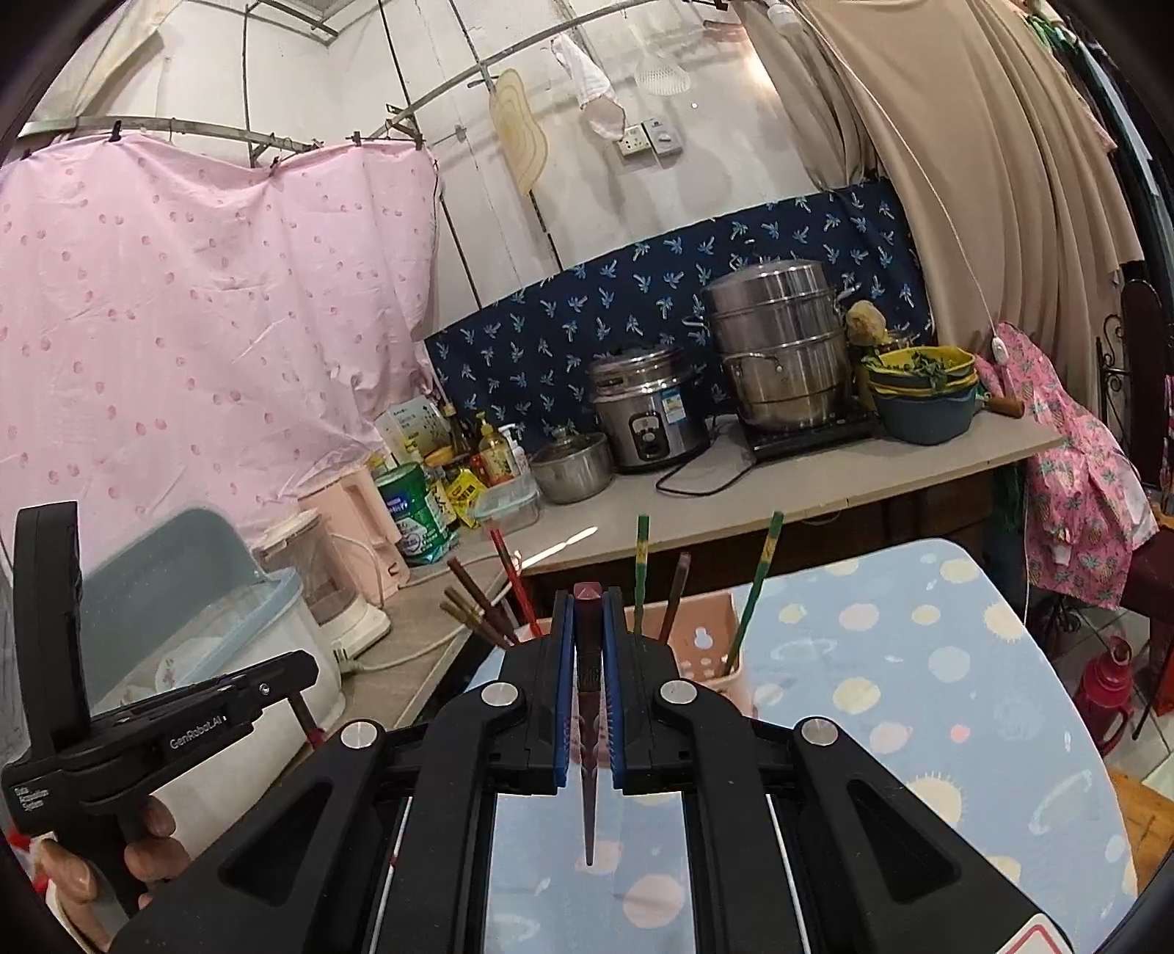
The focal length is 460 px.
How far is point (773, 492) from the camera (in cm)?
72.9
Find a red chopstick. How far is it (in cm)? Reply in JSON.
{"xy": [495, 534], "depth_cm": 41.3}
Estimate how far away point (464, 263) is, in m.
1.270
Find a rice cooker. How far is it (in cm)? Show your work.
Location: (642, 395)
Endpoints: (634, 348), (661, 467)
Span in pixels = √((661 - 634)² + (467 - 348)²) = 122 px
Physical span ≈ 26.9 cm
Depth = focal length × physical span / span in pixels = 460 × 26.9 / 122 = 101.4 cm
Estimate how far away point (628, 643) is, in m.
0.095
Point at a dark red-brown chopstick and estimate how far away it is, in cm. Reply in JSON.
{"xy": [682, 561], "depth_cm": 29.0}
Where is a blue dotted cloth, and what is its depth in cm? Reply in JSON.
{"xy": [899, 643], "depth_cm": 36.9}
